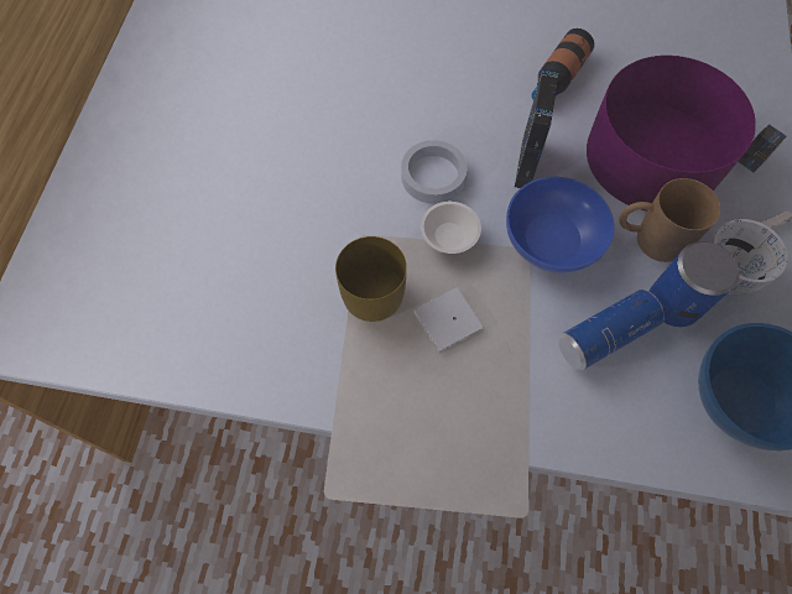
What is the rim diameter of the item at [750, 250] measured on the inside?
8.5cm

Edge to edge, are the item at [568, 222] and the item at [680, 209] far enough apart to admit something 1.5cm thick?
No

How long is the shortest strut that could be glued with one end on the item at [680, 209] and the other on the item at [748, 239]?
1.0cm

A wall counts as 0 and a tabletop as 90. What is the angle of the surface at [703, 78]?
0°

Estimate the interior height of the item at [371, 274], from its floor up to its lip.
7.0cm

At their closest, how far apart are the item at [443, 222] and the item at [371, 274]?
5.3cm

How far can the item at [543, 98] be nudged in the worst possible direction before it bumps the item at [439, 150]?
7.3cm

